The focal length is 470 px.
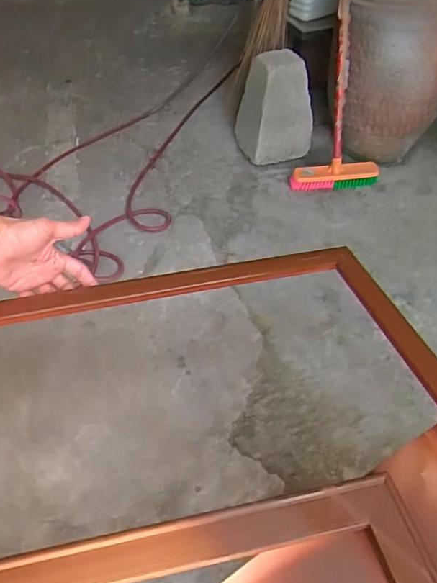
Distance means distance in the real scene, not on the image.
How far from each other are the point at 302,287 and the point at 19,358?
69.4cm

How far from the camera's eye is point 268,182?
60.29 inches

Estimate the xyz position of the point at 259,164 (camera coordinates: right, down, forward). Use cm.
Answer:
(13.7, -43.1, 158.9)

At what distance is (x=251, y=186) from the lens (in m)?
1.52

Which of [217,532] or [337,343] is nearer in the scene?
[217,532]

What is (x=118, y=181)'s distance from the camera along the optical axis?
1.52 meters

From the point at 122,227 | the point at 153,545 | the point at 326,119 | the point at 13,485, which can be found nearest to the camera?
the point at 153,545

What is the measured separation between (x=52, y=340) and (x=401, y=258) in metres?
0.91

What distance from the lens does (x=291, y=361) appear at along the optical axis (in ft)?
3.51

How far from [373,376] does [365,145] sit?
2.698 ft

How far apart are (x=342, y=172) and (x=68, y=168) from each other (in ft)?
2.96

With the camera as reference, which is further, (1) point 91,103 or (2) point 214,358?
(1) point 91,103

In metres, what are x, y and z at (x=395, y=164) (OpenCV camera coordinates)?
(0.584, -0.425, 1.596)

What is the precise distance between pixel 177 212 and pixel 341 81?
607 millimetres

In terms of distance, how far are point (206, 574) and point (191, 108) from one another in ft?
5.14

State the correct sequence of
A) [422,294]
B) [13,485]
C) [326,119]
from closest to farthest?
1. [13,485]
2. [422,294]
3. [326,119]

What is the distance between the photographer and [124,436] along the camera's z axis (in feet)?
3.08

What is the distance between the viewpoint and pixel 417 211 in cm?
141.4

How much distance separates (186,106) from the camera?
1.86 m

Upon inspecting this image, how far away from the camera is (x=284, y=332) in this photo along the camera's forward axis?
1.12 meters

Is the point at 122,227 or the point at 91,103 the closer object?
the point at 122,227

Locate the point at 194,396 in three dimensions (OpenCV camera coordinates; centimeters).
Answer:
(-5.3, 21.6, 100.7)

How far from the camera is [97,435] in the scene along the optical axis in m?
0.94
